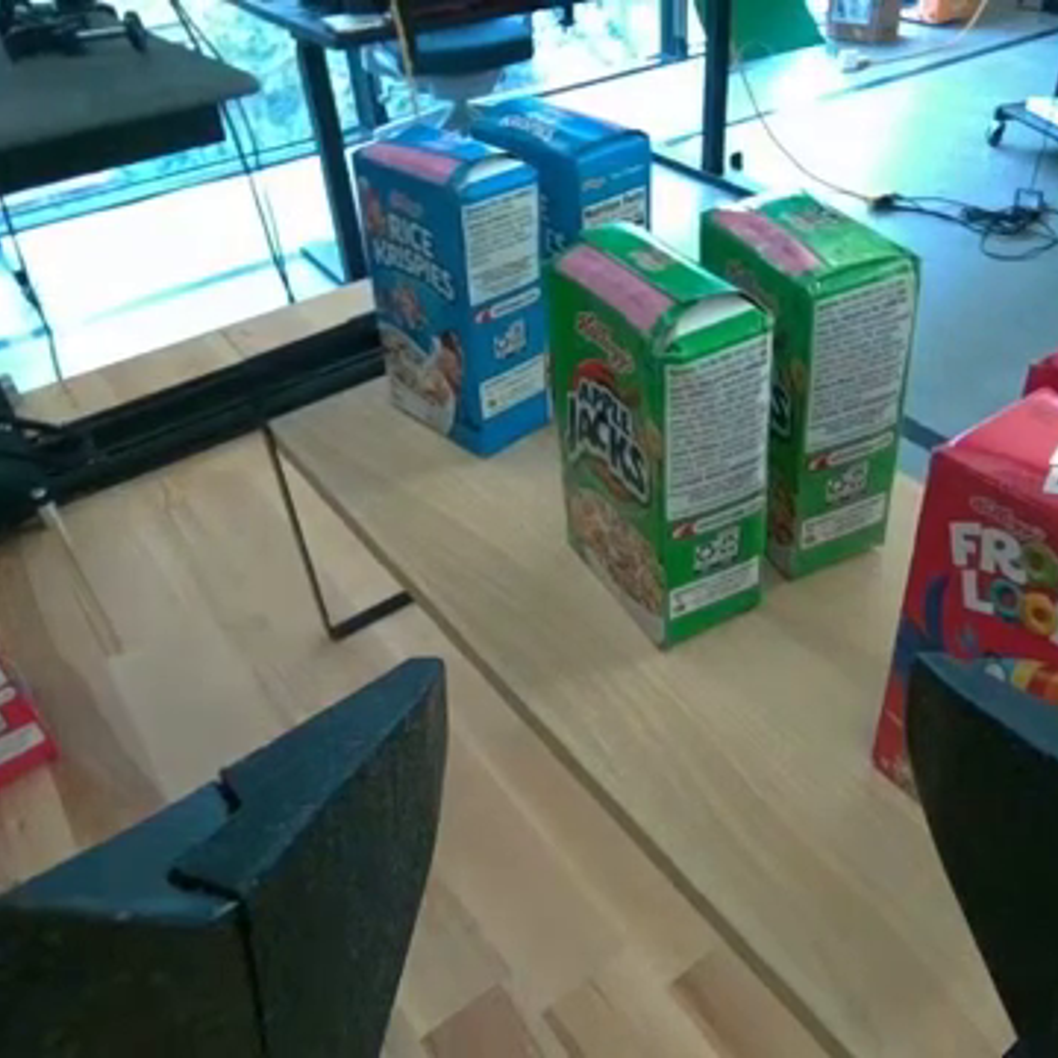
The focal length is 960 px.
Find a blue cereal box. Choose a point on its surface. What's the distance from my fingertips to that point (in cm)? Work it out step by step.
Where the fingertips would meet: at (691, 695), depth ~ 10.9 cm
Blue cereal box: at (445, 192), depth ~ 35.8 cm
Ahead = object depth - fingertip depth = 35.8 - 10.9 = 24.9 cm
Right of the fingertips ~ -6.8 cm
Down from the fingertips ~ -14.6 cm
Distance = sqrt(ahead**2 + right**2 + down**2) = sqrt(24.9**2 + (-6.8)**2 + (-14.6)**2) = 29.7 cm
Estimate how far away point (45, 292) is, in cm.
281.1
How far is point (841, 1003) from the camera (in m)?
0.242
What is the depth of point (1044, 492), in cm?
20.3
